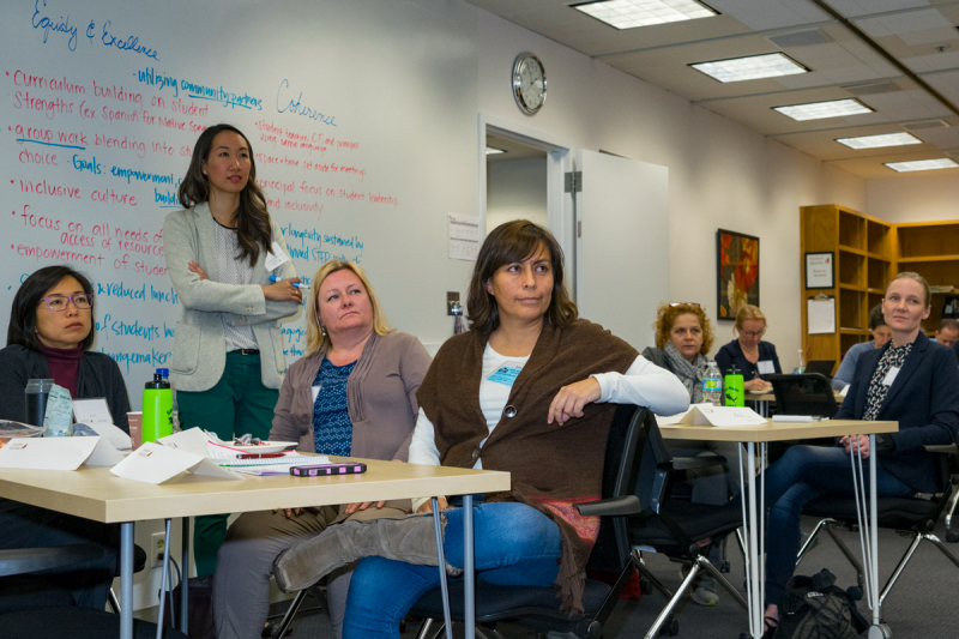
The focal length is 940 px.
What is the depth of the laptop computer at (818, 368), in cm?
732.0
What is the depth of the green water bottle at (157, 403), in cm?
208.6
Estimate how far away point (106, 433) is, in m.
2.221
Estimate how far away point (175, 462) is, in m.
1.460
